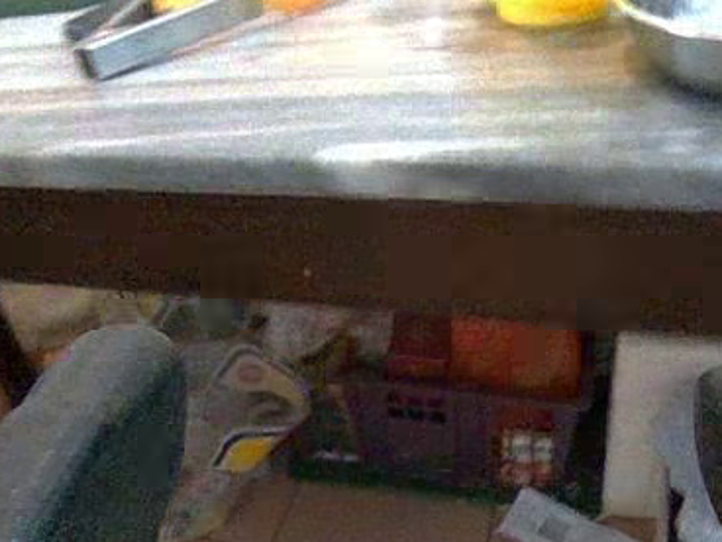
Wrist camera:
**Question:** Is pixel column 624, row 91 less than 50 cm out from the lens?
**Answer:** yes

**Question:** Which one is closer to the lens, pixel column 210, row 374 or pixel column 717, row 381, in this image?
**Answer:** pixel column 717, row 381

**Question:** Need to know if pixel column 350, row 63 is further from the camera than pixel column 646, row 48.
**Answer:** yes

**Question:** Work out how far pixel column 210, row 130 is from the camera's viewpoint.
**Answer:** about 34.0 cm

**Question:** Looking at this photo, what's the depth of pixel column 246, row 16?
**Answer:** about 45.5 cm

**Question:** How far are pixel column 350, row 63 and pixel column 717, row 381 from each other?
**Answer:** about 31.8 cm

